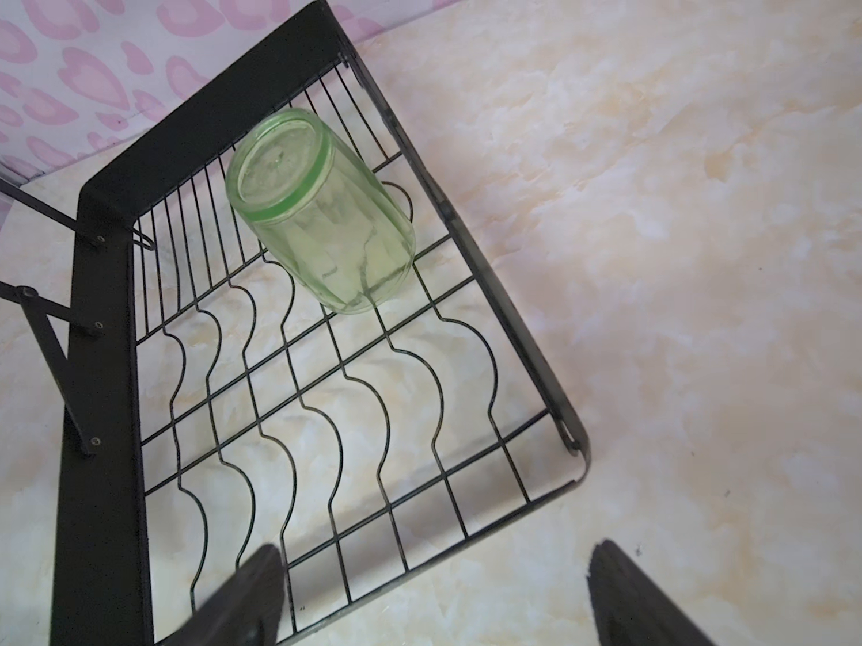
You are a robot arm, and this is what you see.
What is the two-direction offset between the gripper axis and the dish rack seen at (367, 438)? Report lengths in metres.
left: 0.042, down: 0.074
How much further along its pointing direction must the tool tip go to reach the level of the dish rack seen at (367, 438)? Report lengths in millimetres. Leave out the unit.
135
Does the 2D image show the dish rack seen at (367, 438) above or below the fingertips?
above
